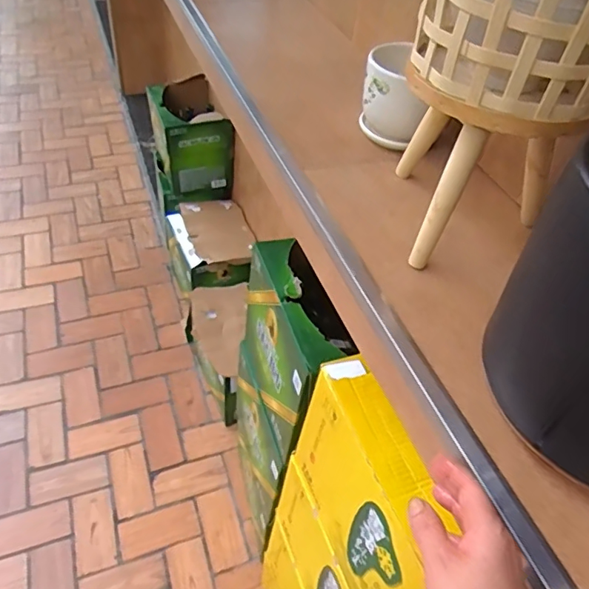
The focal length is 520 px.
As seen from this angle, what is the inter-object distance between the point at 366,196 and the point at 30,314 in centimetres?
137.6

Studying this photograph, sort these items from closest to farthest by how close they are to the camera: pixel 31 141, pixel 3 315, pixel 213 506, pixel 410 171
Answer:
pixel 410 171
pixel 213 506
pixel 3 315
pixel 31 141

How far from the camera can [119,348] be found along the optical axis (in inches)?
63.60

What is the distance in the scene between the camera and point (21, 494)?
1.248m

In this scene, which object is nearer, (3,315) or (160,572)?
(160,572)

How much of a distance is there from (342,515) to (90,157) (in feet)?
6.209

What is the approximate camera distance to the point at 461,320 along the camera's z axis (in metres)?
0.480

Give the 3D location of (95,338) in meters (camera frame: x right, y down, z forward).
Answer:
(-0.625, 0.137, 1.616)

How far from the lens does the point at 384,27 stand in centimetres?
78.5

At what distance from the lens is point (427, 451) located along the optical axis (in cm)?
41.4

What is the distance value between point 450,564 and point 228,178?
1.528 meters

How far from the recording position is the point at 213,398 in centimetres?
156.2

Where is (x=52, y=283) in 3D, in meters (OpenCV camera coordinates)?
(-0.807, -0.037, 1.710)

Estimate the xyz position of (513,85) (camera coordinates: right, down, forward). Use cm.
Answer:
(16.4, -15.7, 38.3)

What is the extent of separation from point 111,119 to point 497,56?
2.159 meters

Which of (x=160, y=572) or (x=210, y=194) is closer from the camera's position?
(x=160, y=572)

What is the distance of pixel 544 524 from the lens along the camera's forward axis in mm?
366

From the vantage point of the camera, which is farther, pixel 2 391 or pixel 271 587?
pixel 2 391

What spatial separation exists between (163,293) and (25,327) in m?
0.437

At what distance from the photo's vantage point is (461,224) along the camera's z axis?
55.9cm

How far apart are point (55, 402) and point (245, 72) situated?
1015 millimetres

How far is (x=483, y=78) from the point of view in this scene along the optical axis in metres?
0.386

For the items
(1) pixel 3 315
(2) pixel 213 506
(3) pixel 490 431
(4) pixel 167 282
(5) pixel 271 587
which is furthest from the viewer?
(4) pixel 167 282
